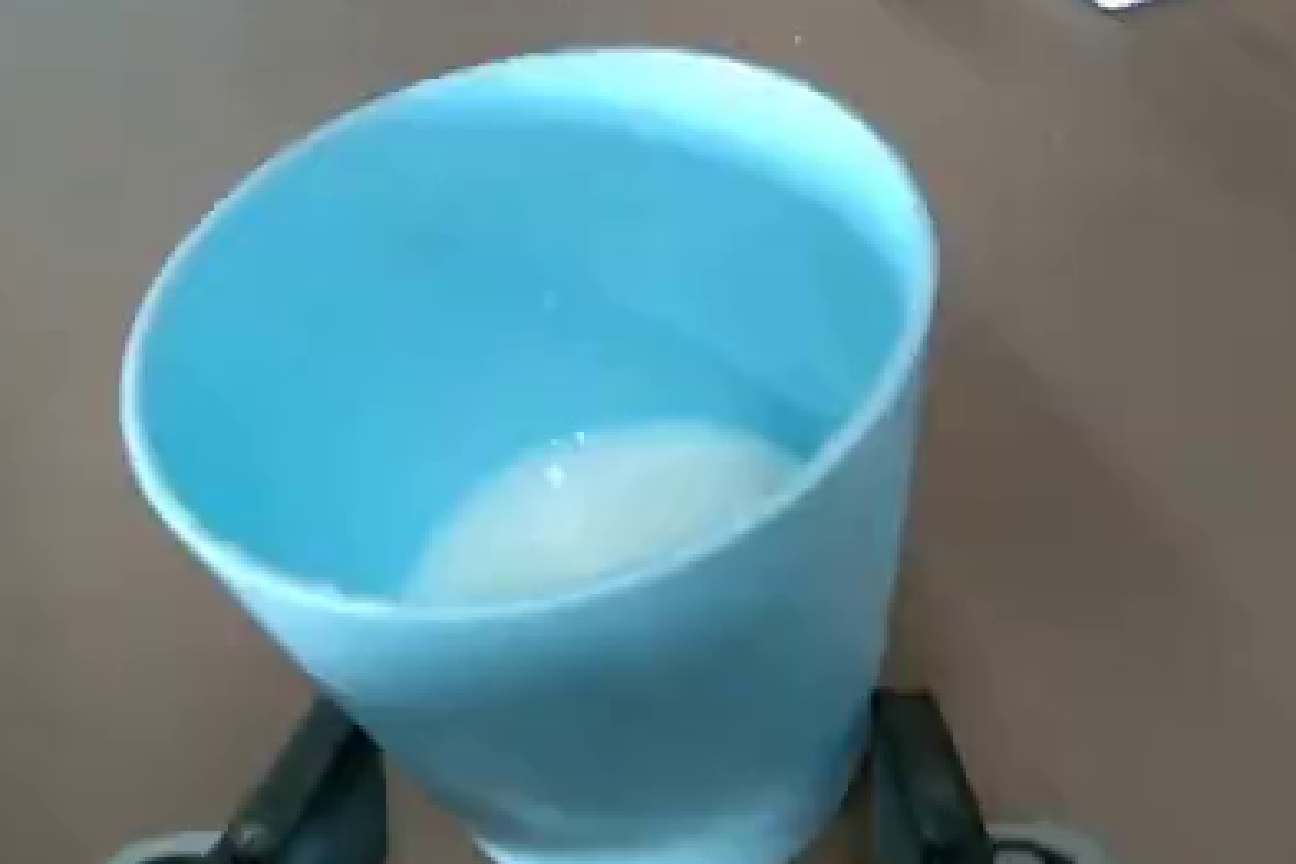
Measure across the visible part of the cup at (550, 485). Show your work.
Physical span ≈ 7.4 cm
Endpoints: (337, 696), (889, 152)
Span in the image = √((889 − 337)² + (696 − 152)²) = 775 px
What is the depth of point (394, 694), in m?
0.108
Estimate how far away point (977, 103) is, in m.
0.273
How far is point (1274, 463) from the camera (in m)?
0.194
